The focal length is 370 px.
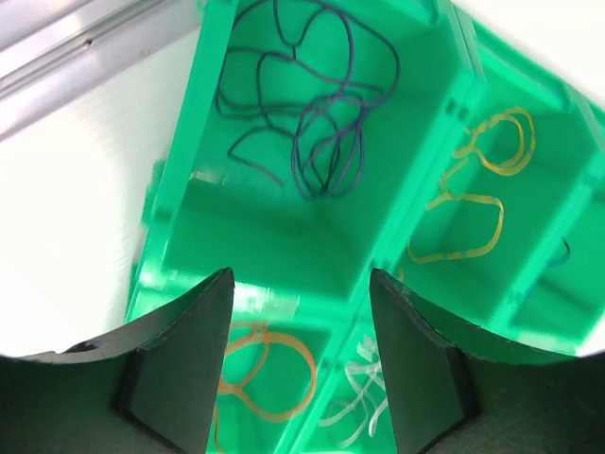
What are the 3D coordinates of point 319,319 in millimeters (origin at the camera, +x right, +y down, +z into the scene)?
(8, 48, 205)

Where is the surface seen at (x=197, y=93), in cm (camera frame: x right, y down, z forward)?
(-4.1, -5.3, 14.0)

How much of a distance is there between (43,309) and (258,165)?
0.166 meters

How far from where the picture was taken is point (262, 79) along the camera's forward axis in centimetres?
21.3

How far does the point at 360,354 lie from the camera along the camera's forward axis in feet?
0.970

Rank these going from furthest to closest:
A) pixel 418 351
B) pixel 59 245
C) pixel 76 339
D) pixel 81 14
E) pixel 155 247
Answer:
pixel 76 339
pixel 59 245
pixel 81 14
pixel 155 247
pixel 418 351

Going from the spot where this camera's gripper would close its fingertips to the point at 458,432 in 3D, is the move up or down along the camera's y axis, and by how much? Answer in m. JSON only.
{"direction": "down", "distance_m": 0.019}

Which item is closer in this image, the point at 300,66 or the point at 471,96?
the point at 471,96

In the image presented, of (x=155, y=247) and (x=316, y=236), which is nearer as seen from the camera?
(x=155, y=247)

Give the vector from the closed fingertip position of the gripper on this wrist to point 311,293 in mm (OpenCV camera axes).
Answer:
(5, 15, 50)

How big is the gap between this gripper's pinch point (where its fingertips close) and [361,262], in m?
0.062

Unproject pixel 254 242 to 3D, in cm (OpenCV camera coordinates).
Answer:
(-3.0, 0.6, 22.6)

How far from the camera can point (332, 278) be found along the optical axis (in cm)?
22.0

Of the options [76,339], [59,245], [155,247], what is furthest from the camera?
[76,339]

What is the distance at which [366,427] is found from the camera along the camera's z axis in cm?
34.3

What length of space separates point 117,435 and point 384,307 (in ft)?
0.277

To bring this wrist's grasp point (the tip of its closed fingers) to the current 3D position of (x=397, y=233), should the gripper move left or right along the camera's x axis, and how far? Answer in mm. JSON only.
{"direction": "right", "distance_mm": 51}

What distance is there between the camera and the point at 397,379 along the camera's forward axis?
0.350 feet

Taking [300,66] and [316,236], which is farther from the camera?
[316,236]

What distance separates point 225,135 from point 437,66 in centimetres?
12.1

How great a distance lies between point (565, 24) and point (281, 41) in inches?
8.42

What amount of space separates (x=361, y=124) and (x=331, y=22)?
0.060 meters

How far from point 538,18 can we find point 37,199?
1.130 ft

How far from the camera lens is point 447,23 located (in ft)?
0.602

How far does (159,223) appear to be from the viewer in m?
0.155

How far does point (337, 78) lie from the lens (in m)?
0.226

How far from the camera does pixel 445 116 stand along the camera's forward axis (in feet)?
0.579
